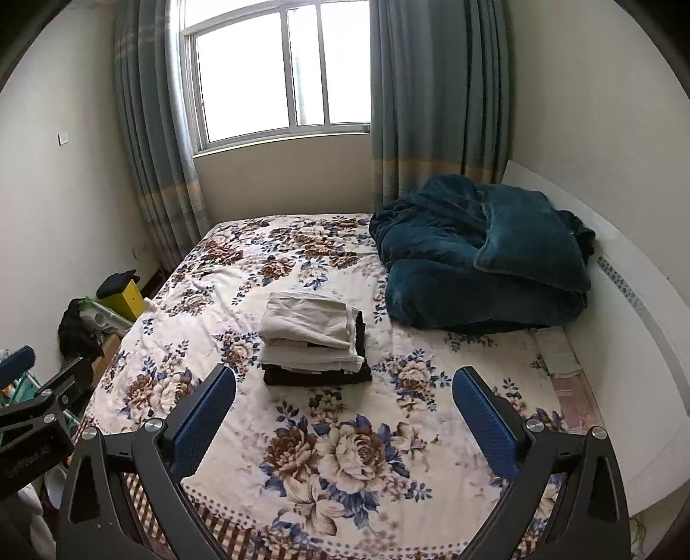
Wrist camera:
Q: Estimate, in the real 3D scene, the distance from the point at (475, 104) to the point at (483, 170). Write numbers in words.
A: Forty-one centimetres
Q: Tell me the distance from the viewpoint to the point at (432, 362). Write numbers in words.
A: Seventy-three centimetres
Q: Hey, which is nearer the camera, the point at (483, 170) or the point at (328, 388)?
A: The point at (328, 388)
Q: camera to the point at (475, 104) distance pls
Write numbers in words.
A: One hundred six centimetres
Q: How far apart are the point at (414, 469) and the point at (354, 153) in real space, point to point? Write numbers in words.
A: One hundred fifty-nine centimetres
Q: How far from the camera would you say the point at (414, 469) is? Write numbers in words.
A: Fifty centimetres
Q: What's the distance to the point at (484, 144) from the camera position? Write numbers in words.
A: One hundred twenty-two centimetres
